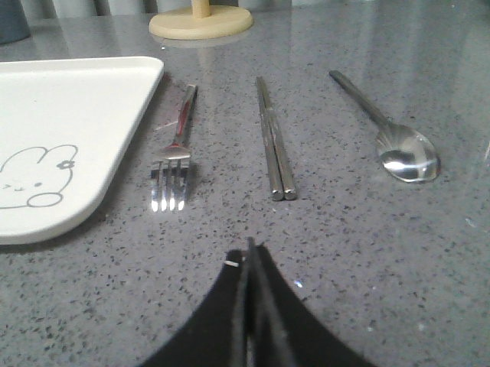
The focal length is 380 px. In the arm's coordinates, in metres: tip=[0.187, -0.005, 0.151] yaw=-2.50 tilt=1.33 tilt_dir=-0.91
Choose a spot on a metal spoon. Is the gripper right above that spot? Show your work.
Metal spoon: at (398, 144)
Going straight down, the gripper lands at: (263, 358)
Error right in the image ≈ 0.097 m
Error up in the image ≈ 0.141 m
Image right, in the arm's axes = (cos(yaw), sin(yaw)) = (cos(-2.50), sin(-2.50)) = (-0.801, -0.598)
Image up, in the arm's axes = (-sin(yaw), cos(yaw)) = (0.598, -0.801)
Move = error right × image right + error up × image up = 0.097 × (-0.801, -0.598) + 0.141 × (0.598, -0.801) = (0.007, -0.171) m
New position = tip + move = (0.187, -0.005) + (0.007, -0.171) = (0.194, -0.176) m
Distance to move = √(0.007² + (-0.171)²) = 0.171 m
Lined up (within 0.02 m)? 0.171 ≥ 0.02, so no
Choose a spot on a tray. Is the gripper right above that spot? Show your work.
Tray: at (54, 129)
Going straight down, the gripper lands at: (263, 358)
Error right in the image ≈ -0.156 m
Error up in the image ≈ 0.190 m
Image right, in the arm's axes = (cos(yaw), sin(yaw)) = (cos(-2.50), sin(-2.50)) = (-0.801, -0.598)
Image up, in the arm's axes = (-sin(yaw), cos(yaw)) = (0.598, -0.801)
Move = error right × image right + error up × image up = -0.156 × (-0.801, -0.598) + 0.190 × (0.598, -0.801) = (0.239, -0.059) m
New position = tip + move = (0.187, -0.005) + (0.239, -0.059) = (0.426, -0.064) m
Distance to move = √(0.239² + (-0.059)²) = 0.246 m
Lined up (within 0.02 m)? 0.246 ≥ 0.02, so no
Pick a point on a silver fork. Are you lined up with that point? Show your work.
Silver fork: at (174, 152)
Going straight down, the gripper lands at: (263, 358)
Error right in the image ≈ -0.050 m
Error up in the image ≈ 0.129 m
Image right, in the arm's axes = (cos(yaw), sin(yaw)) = (cos(-2.50), sin(-2.50)) = (-0.801, -0.598)
Image up, in the arm's axes = (-sin(yaw), cos(yaw)) = (0.598, -0.801)
Move = error right × image right + error up × image up = -0.050 × (-0.801, -0.598) + 0.129 × (0.598, -0.801) = (0.117, -0.073) m
New position = tip + move = (0.187, -0.005) + (0.117, -0.073) = (0.304, -0.078) m
Distance to move = √(0.117² + (-0.073)²) = 0.138 m
Lined up (within 0.02 m)? 0.138 ≥ 0.02, so no
